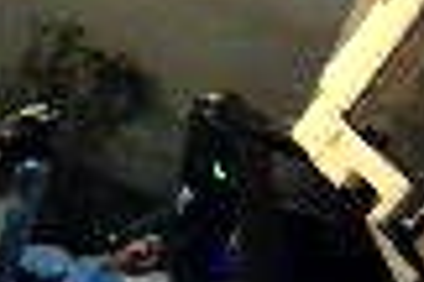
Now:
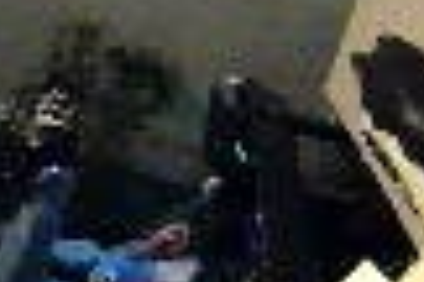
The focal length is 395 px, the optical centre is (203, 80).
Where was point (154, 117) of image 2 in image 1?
[128, 123]
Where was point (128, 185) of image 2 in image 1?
[97, 189]
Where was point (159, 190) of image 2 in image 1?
[130, 198]
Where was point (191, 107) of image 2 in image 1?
[165, 114]
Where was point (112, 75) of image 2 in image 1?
[89, 79]
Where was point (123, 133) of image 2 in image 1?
[95, 137]
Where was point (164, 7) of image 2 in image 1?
[148, 14]
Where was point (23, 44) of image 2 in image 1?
[2, 40]
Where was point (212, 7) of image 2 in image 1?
[196, 18]
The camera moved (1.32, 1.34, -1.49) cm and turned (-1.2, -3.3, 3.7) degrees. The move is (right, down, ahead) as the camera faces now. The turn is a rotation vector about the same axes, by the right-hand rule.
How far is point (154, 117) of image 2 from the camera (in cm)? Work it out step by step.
In image 1: (128, 123)
Lens distortion: small
Corrected for the turn = (128, 123) rotated by (1.2, 3.3, -3.7) degrees = (154, 118)
Parallax in y = 118 - 117 = 1 px, too small to triangulate
Depth ≈ 232.6 cm
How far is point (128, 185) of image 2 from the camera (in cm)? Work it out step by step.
In image 1: (97, 189)
Lens distortion: small
Corrected for the turn = (97, 189) rotated by (1.2, 3.3, -3.7) degrees = (128, 185)
Parallax in x = 128 - 128 = 0 px, too small to triangulate
Depth ≈ 244.3 cm
